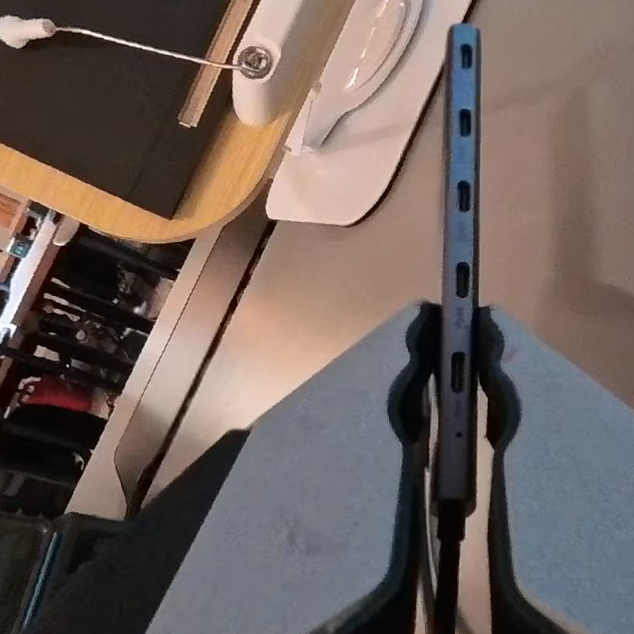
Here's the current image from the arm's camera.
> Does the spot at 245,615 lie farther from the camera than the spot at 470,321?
no
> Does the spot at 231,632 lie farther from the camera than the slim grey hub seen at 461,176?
no
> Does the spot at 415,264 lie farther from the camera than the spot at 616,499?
yes
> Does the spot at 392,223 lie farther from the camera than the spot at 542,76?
yes
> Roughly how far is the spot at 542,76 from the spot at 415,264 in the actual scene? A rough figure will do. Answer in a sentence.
It comes to 93 millimetres.
